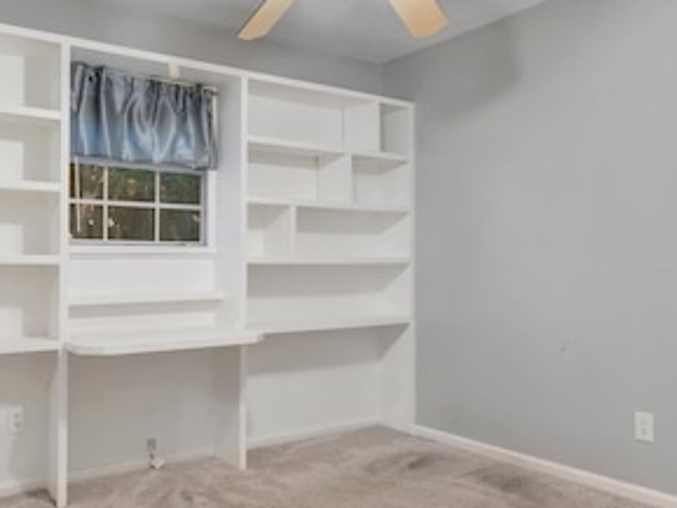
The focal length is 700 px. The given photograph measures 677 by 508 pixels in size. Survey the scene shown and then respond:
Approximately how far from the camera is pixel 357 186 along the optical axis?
4.57 m

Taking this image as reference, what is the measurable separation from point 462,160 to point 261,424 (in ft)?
6.39

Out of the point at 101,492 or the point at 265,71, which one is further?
the point at 265,71

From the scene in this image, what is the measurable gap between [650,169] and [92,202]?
2.70 meters

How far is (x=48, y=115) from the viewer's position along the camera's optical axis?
9.92 feet

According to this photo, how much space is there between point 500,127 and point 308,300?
152 centimetres

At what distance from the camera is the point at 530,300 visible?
3.70m

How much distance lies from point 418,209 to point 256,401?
153cm

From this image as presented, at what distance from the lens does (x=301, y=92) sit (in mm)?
4104

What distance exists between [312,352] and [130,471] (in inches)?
50.5

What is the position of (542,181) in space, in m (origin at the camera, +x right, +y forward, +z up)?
(1.05, 3.66, 0.37)

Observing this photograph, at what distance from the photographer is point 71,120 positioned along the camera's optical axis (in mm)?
3325

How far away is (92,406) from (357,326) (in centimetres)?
155

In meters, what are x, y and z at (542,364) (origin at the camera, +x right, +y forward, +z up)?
(1.05, 3.62, -0.57)

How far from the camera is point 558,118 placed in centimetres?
358

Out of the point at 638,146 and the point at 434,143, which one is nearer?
the point at 638,146

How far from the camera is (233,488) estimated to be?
131 inches

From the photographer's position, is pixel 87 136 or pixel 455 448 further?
pixel 455 448

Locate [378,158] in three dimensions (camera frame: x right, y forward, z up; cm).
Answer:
(24, 423, 57)

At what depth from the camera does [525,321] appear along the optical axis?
147 inches

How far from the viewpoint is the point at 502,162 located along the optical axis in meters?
3.87
